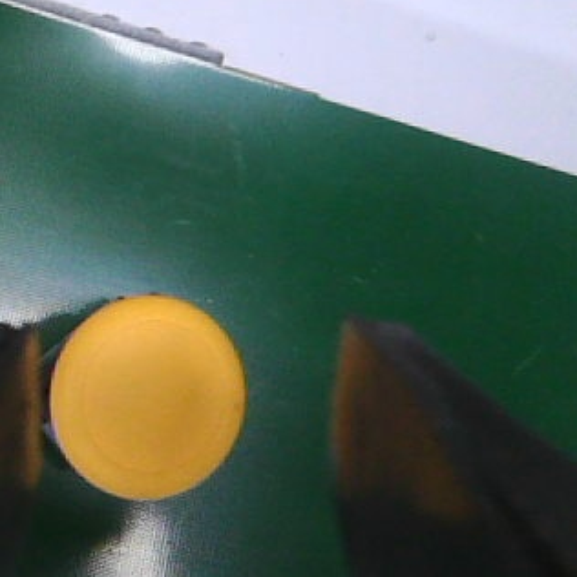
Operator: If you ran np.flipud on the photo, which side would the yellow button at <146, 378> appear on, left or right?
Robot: left
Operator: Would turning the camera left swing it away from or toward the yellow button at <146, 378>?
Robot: toward
